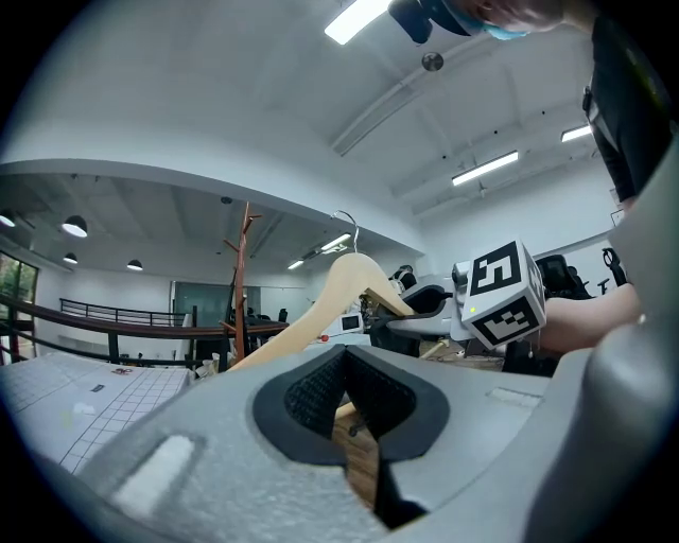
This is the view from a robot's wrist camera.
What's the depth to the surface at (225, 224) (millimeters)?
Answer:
~3736 mm
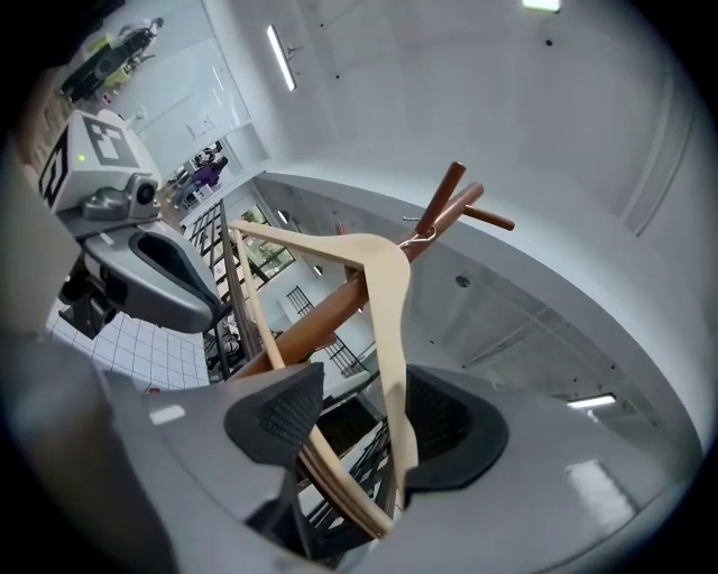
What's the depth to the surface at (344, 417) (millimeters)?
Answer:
~4709 mm
